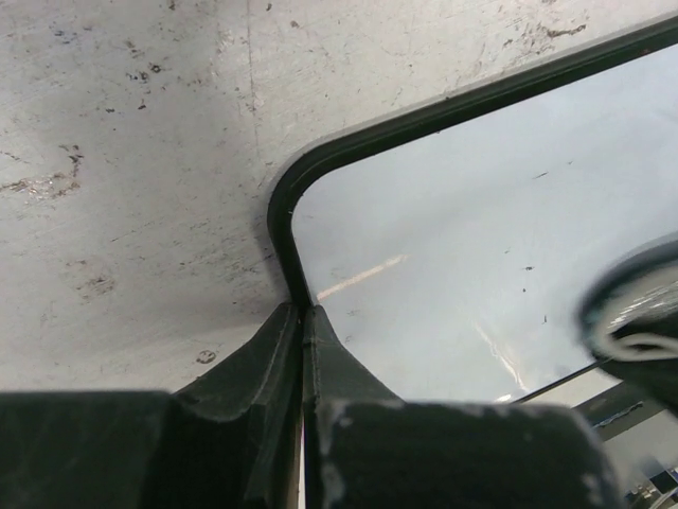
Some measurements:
1. Tell me how far into the scene the surface at x=128, y=161 sits, measured from the camera. Answer in cm. Return JSON.
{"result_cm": 9.9}
2. Depth reading at the surface at x=640, y=330? Answer in cm. Return JSON.
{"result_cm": 22.4}
3. I'd like the distance from the camera to the surface at x=251, y=323. Answer in cm. Return JSON.
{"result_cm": 14.4}
4. What is the distance between the camera and the surface at x=255, y=288? Answer in cm. Return JSON.
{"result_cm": 13.9}
5. Which of the surface at x=608, y=200 or the surface at x=465, y=118 is the shorter distance from the camera? Return JSON.
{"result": "surface at x=465, y=118"}
6. In the actual world, the surface at x=606, y=319 is how far from the surface at x=251, y=323? Answer in cm. Return JSON.
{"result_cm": 17.0}
7. Can you tell how far the surface at x=606, y=319 is from the camera? Answer in cm. Return JSON.
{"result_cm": 21.9}
8. What's the 3D distance the surface at x=255, y=288 to the surface at x=640, y=330? Answer in cm. Return JSON.
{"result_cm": 19.1}
